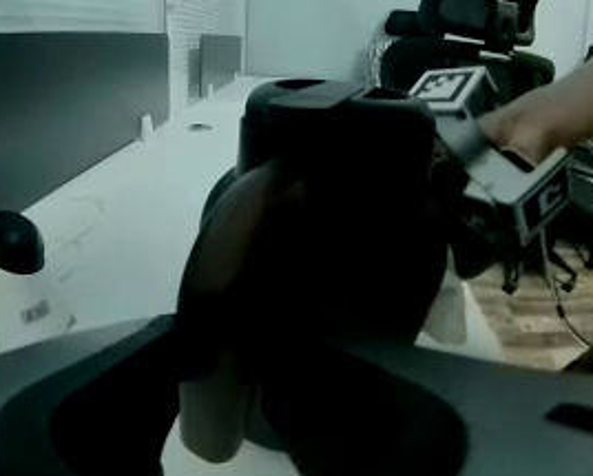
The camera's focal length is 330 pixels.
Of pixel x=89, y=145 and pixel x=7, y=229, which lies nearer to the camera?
pixel x=7, y=229

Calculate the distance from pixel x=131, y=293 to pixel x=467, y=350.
33.0 cm

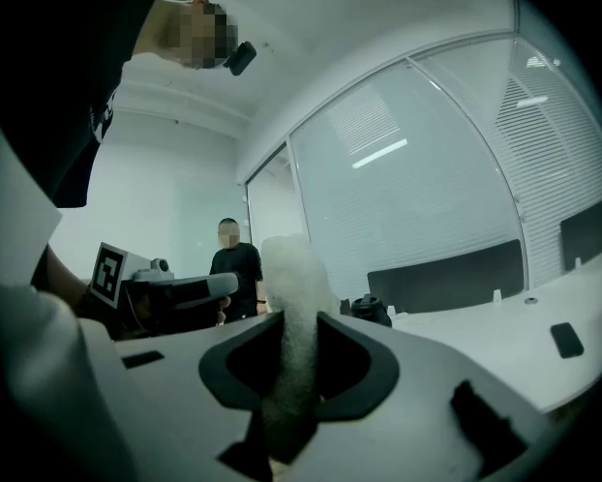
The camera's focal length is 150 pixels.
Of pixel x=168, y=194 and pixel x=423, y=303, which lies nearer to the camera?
pixel x=423, y=303

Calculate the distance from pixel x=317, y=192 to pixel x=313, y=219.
21.0 cm

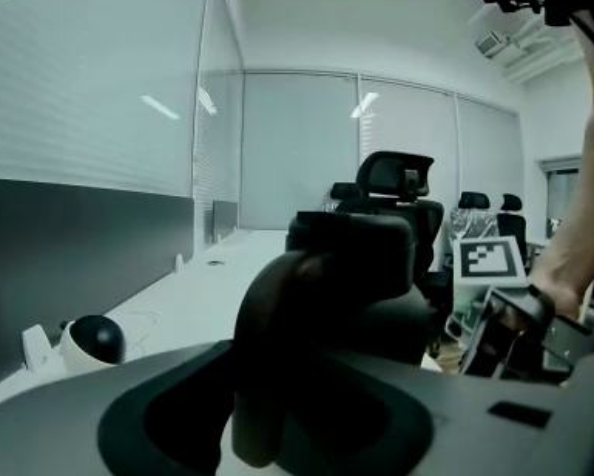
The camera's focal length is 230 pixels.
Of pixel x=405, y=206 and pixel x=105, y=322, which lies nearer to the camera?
pixel x=105, y=322

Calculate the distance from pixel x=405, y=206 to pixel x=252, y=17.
255.6 cm

